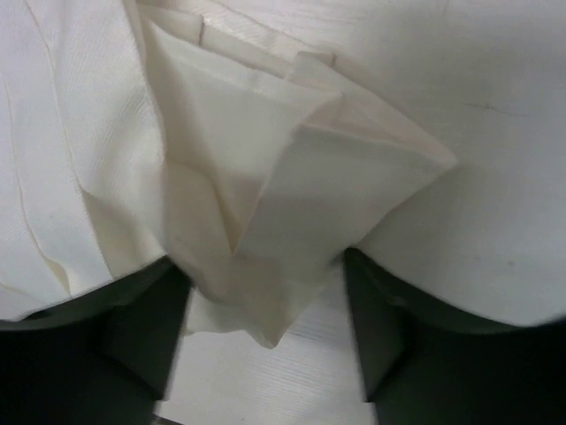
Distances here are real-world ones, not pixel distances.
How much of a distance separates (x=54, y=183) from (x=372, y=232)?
0.402 feet

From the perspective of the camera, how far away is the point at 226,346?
21.4 centimetres

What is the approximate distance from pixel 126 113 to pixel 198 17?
0.042 metres

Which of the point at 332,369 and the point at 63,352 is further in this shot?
the point at 332,369

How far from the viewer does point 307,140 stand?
103 millimetres

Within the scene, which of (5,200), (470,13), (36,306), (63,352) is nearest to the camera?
(63,352)

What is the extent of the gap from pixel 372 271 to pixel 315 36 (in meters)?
0.077

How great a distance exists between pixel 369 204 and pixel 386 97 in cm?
3.5

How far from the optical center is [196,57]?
0.326 feet

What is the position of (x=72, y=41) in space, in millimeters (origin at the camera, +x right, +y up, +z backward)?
(-61, 51, -99)

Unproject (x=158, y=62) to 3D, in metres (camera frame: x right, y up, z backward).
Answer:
(-0.037, 0.046, -0.101)

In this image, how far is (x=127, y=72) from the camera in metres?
0.096

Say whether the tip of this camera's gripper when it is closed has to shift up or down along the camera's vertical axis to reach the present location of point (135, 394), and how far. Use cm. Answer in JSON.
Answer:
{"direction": "down", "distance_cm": 3.0}

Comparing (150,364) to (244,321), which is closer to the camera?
(150,364)

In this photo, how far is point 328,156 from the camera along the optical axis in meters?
0.106

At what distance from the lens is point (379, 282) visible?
10.2 cm

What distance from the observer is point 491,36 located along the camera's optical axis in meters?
0.097

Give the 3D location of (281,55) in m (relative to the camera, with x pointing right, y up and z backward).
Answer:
(-0.001, 0.054, -0.114)

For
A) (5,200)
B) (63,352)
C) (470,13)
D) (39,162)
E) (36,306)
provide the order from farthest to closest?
(36,306)
(5,200)
(39,162)
(470,13)
(63,352)

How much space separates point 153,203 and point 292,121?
5.3cm

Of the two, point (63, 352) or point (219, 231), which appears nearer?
point (63, 352)

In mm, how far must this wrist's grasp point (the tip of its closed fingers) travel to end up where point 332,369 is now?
93

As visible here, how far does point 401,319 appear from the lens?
0.079 metres

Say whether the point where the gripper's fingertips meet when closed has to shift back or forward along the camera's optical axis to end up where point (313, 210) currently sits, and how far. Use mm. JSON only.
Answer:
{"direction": "back", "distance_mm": 30}

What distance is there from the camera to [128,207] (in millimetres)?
123

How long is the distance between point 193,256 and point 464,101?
103mm

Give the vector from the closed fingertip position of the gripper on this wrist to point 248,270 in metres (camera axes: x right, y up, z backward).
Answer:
(-0.007, -0.004, 0.011)
